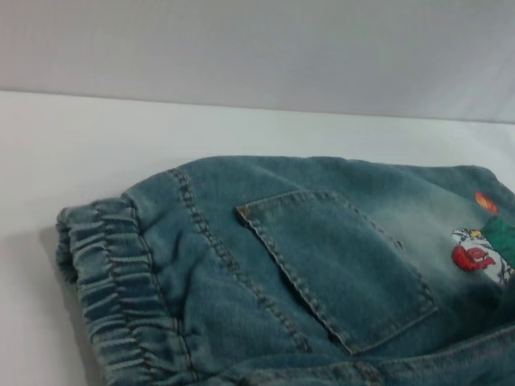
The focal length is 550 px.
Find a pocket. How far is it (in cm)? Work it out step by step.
Location: (351, 273)
Opposite edges: (293, 192), (395, 335)
Apparent size = √((395 - 293)² + (335 - 192)²) = 176 px
Real size ≈ 14.4 cm
Distance = focal length × real size / apparent size = 550 × 14.4 / 176 = 45.0 cm
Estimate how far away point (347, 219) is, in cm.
48.6
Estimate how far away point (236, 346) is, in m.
0.33
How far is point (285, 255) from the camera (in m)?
0.42
